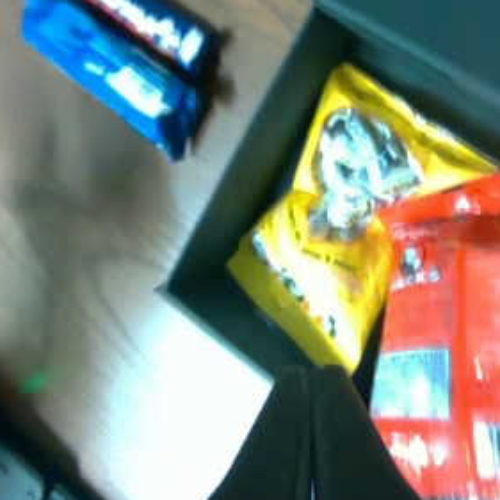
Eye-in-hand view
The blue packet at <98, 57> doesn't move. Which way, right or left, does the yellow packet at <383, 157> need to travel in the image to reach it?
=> Left.
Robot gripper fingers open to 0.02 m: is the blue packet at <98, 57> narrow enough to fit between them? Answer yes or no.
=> No.
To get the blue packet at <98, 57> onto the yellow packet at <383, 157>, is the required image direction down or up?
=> Down.
